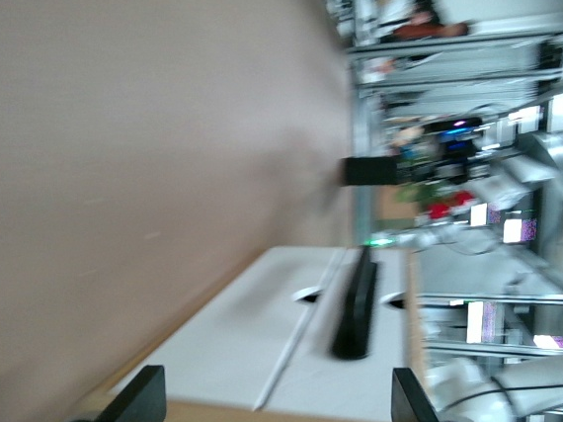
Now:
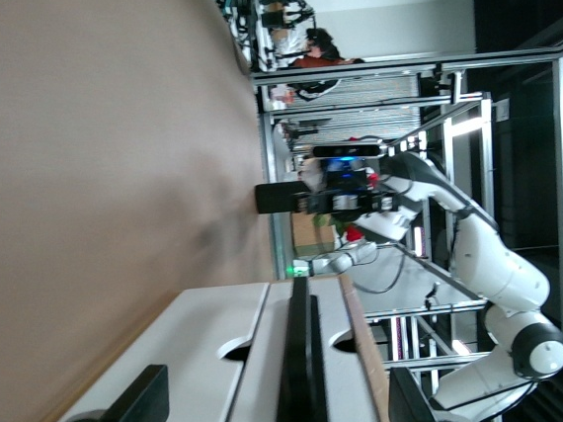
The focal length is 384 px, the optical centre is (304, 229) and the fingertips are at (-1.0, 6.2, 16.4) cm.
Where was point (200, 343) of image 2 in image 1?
[280, 287]
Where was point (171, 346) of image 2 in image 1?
[259, 287]
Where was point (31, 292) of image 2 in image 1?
[176, 233]
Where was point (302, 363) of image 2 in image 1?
[351, 308]
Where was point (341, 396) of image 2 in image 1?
[384, 336]
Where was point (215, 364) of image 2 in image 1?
[290, 303]
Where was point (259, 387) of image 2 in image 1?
[323, 322]
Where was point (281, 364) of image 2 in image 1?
[341, 308]
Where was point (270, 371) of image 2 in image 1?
[333, 312]
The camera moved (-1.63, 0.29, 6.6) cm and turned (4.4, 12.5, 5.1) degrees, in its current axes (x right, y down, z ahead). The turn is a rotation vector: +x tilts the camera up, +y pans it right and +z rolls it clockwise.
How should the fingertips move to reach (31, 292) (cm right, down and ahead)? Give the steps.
Same point in image 1: (176, 233)
Lens distortion: too large to triangulate
Depth ≈ 22.2 cm
Right of the camera ≈ -16.0 cm
Down from the camera ≈ 3.7 cm
From the fingertips = (right, down, depth) − fingertips = (-16.0, 3.7, 22.2) − (-1.0, 6.2, 16.4) = (-15.0, -2.5, 5.8) cm
Between the fingers? no
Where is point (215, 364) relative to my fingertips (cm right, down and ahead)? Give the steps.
Same point in image 1: (290, 303)
Lens distortion: small, but the parallax is too slight for a reliable depth
Depth ≈ 26.6 cm
Right of the camera = (x − centre x) × depth / focal length = (215 − 304) × 26.6 / 384 = -6.2 cm
Down from the camera = (y − centre y) × depth / focal length = (364 − 229) × 26.6 / 384 = 9.4 cm
From the fingertips = (right, down, depth) − fingertips = (-6.2, 9.4, 26.6) − (-1.0, 6.2, 16.4) = (-5.2, 3.2, 10.2) cm
Between the fingers? no
